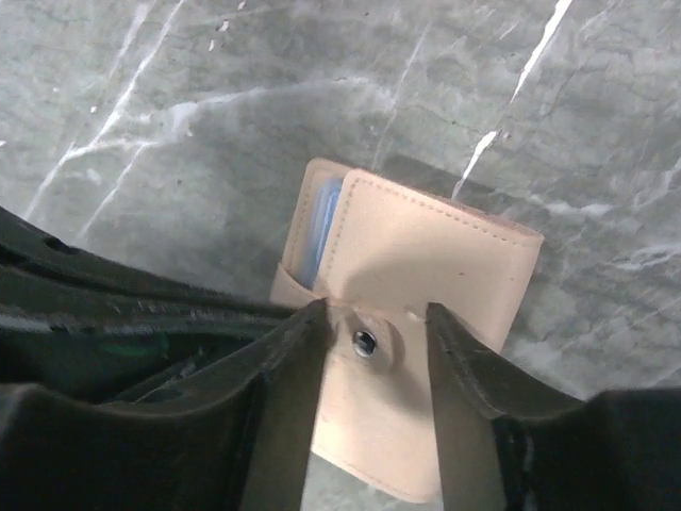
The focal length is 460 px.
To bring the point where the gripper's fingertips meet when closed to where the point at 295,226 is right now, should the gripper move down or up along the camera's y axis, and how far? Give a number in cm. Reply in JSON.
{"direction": "up", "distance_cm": 2.9}

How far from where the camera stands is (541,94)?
13.8 centimetres

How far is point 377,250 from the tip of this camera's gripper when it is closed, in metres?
0.020

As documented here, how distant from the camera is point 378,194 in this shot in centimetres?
14.6

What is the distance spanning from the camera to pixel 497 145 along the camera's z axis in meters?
0.146

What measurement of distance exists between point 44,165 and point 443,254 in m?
0.199

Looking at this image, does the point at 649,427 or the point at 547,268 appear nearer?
the point at 649,427

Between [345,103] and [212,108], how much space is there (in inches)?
2.26

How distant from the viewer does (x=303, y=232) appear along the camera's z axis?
0.171 meters

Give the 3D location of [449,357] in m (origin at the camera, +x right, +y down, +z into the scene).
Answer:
(0.023, 0.021, 0.094)

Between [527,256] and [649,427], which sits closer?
[649,427]

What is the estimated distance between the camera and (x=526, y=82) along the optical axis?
0.458 feet

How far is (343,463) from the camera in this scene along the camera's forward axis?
168 mm

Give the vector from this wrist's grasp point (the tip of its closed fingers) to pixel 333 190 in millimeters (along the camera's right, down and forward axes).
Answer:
(-13, -40, 11)

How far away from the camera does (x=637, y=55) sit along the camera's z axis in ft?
0.412

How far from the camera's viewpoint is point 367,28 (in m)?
0.158

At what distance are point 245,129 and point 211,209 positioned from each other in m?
0.036

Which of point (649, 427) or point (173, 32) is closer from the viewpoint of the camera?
point (649, 427)

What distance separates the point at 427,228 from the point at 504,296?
31mm

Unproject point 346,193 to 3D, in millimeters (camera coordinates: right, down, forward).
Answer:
(2, -20, 152)

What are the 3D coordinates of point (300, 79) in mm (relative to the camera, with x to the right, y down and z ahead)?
(-14, -65, 171)

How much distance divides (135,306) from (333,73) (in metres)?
0.101

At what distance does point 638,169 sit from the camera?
0.428 feet

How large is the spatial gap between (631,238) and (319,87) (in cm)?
11.8

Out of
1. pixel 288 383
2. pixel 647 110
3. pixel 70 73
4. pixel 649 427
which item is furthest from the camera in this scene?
pixel 70 73

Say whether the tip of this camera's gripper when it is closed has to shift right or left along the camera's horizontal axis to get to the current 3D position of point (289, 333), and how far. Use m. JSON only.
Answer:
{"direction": "left", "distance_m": 0.023}

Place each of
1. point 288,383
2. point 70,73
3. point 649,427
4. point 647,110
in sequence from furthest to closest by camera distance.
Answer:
point 70,73
point 647,110
point 288,383
point 649,427
